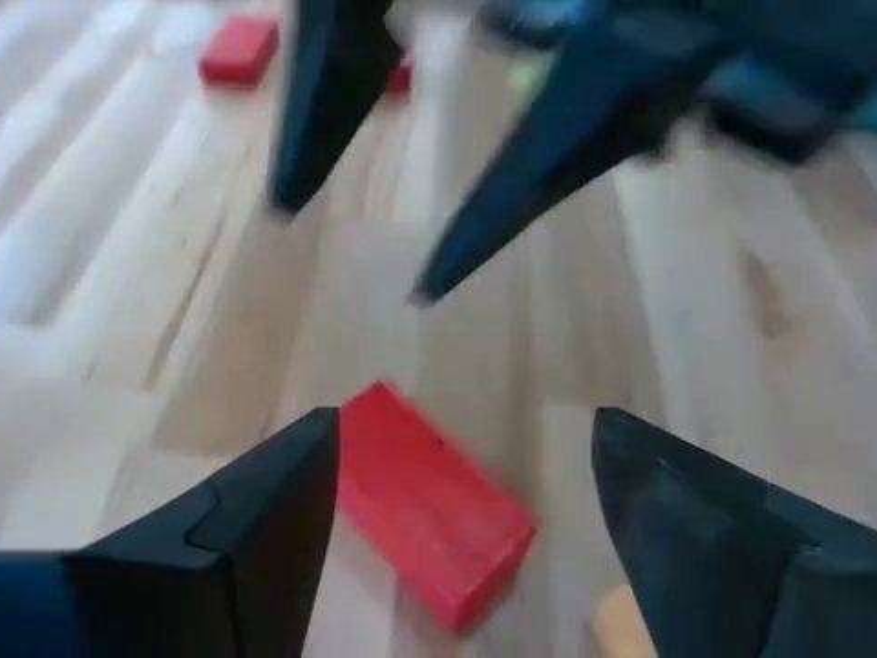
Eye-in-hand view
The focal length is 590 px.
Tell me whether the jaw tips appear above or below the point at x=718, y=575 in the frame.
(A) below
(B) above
(B) above
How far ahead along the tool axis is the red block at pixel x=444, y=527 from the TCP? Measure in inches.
0.8 in
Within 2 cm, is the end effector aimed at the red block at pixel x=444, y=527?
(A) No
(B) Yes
(A) No
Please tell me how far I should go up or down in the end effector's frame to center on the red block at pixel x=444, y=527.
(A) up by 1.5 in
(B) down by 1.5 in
(B) down by 1.5 in
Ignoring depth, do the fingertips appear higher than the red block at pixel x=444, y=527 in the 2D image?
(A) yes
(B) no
(A) yes
